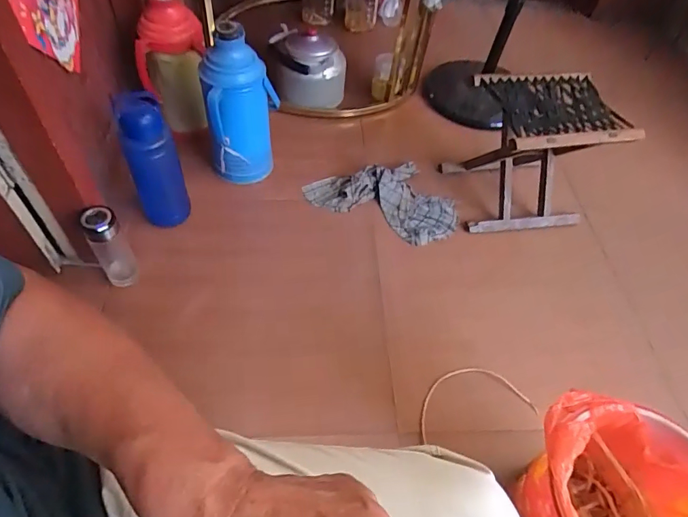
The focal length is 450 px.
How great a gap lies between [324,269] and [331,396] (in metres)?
0.310

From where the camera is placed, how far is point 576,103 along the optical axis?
40.35 inches

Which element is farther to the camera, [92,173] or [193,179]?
[193,179]

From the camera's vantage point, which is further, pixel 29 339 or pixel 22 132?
pixel 22 132

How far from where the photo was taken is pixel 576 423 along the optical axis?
24.42 inches

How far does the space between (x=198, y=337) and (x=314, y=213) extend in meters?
0.423

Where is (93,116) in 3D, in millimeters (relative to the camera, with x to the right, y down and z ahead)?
(-573, -324, 1027)

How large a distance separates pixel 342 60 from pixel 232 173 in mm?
464

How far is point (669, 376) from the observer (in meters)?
0.963

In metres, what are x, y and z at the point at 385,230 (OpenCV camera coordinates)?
(0.104, -0.069, 1.132)

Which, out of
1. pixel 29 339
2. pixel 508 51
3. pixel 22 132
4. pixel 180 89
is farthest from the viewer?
pixel 508 51

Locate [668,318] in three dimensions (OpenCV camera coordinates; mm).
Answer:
(761, 141, 1053)

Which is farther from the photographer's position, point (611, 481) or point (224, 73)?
point (224, 73)

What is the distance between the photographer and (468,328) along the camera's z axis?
96.8 centimetres

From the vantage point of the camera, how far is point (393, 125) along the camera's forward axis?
4.673 ft

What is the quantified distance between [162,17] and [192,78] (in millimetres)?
137

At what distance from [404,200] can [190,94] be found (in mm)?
605

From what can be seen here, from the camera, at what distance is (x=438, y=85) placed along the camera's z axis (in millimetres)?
1507

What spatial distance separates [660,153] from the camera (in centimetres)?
134.2

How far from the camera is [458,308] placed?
0.994m

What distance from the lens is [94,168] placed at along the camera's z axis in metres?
1.035

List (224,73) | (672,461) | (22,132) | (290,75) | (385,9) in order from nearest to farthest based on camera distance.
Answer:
(672,461) → (22,132) → (224,73) → (290,75) → (385,9)

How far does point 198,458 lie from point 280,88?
1.264 metres
